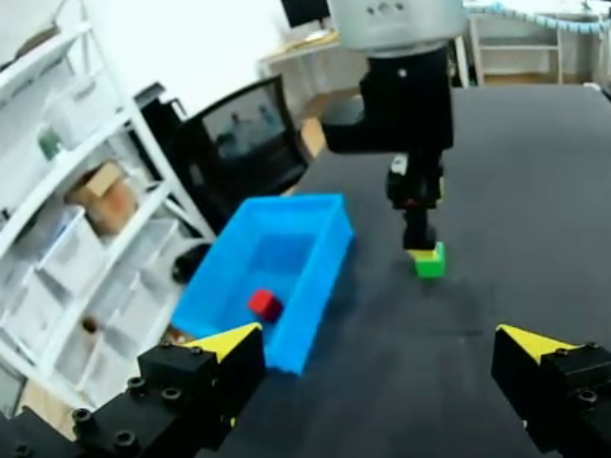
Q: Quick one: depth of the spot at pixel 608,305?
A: That's 21.1 centimetres.
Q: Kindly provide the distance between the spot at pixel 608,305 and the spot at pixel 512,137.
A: Approximately 37.7 centimetres.
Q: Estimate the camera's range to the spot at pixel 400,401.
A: Roughly 25.9 centimetres.
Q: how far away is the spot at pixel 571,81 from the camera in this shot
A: The depth is 182.2 centimetres.
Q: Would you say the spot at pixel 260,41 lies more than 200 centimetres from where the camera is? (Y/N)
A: Y.
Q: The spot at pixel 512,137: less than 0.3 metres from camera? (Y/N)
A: N.
